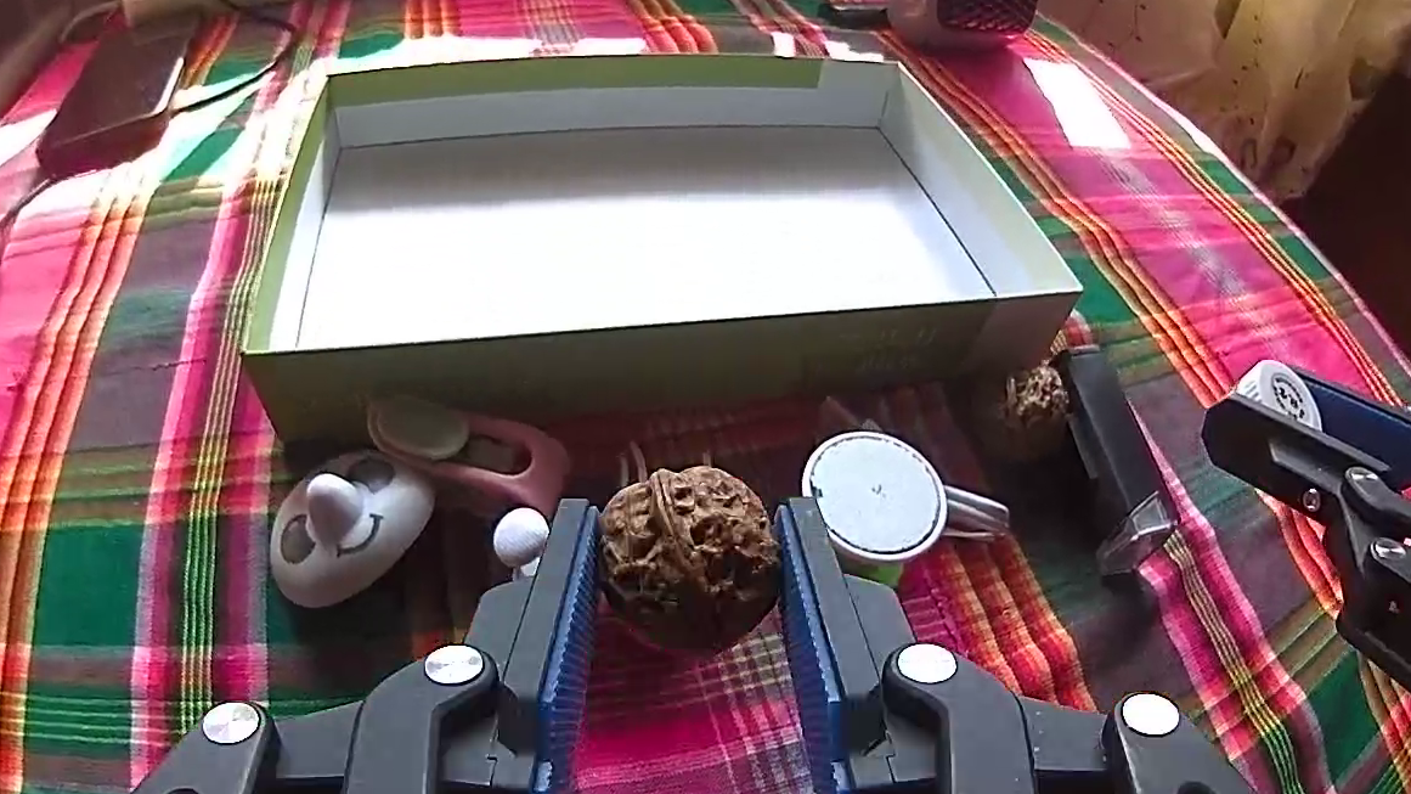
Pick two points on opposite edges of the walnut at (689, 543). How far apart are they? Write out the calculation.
Real span ≈ 2.9 cm
Edge pixels: (689, 468), (689, 651)
Span in pixels = 651 - 468 = 183 px
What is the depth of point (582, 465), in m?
0.192
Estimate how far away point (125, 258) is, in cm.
22.4
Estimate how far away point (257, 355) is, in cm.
15.7
